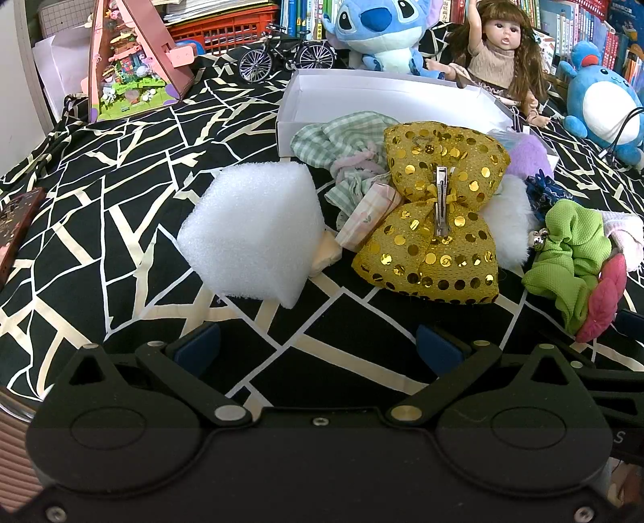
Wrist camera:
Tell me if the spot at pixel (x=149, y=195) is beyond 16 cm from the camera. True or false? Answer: True.
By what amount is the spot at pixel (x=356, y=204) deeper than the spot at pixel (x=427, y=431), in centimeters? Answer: Approximately 13.1 cm.
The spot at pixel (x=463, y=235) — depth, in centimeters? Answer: Approximately 14.9 cm.
